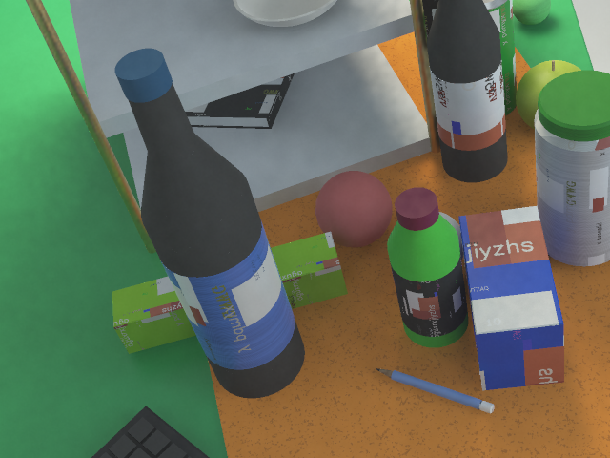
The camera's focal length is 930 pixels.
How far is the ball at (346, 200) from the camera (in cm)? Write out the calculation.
Real size: about 6.5 cm
Opposite edges: (327, 182), (381, 235)
Apparent size = sqrt((381 - 327)^2 + (235 - 182)^2) = 76 px
Distance = focal length * real size / apparent size = 930 * 6.5 / 76 = 79.5 cm
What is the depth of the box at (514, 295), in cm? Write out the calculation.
Real size: about 13.3 cm
Opposite edges: (502, 211), (527, 385)
Apparent size = sqrt((527 - 502)^2 + (385 - 211)^2) = 176 px
Distance = focal length * real size / apparent size = 930 * 13.3 / 176 = 70.3 cm
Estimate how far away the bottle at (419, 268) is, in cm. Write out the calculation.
Real size: about 5.0 cm
Opposite edges: (393, 274), (460, 260)
Apparent size = sqrt((460 - 393)^2 + (274 - 260)^2) = 68 px
Distance = focal length * real size / apparent size = 930 * 5.0 / 68 = 68.4 cm
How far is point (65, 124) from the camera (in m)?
1.04
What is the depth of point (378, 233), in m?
0.79
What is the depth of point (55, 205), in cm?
94.8
